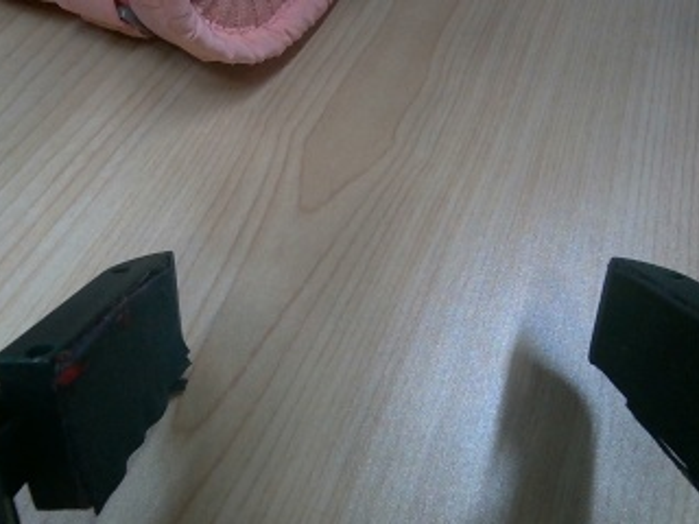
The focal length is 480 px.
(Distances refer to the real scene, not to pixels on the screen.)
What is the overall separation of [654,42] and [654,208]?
0.075m

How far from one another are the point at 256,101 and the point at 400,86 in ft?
0.146

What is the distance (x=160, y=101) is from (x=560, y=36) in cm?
13.4

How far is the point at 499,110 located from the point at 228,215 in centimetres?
8.7

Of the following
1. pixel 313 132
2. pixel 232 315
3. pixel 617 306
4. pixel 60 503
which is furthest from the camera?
pixel 313 132

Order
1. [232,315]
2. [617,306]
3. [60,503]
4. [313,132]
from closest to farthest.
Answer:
[60,503], [617,306], [232,315], [313,132]

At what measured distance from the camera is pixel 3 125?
13.0 cm

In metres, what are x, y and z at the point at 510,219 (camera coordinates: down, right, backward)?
(-0.011, 0.042, -0.125)

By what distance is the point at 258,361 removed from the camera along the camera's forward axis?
0.102 metres

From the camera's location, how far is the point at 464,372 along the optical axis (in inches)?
4.08

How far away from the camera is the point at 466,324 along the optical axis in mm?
109

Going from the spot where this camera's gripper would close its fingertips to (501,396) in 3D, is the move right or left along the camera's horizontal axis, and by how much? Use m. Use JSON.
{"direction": "right", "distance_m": 0.024}

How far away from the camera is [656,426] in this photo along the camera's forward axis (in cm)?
7.6

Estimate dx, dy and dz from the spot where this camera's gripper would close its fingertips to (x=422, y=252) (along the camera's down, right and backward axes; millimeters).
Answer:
(-10, 10, -4)

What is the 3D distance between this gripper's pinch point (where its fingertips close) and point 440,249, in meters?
0.019

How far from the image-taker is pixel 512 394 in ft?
0.334

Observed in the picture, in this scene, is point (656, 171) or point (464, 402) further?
point (656, 171)

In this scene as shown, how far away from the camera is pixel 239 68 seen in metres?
0.147

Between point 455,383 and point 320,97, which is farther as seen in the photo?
point 320,97

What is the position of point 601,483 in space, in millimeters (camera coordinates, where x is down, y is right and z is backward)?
(44, 50, -94)

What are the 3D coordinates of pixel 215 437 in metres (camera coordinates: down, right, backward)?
(0.035, -0.027, -0.094)

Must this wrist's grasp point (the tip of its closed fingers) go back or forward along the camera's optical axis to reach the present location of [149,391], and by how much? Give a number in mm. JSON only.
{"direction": "back", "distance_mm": 36}

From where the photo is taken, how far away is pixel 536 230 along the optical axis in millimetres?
123

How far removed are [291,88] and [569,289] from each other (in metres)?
0.097

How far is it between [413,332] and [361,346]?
12 mm

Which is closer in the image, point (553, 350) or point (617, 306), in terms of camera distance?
point (617, 306)

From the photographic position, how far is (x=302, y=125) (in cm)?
13.6
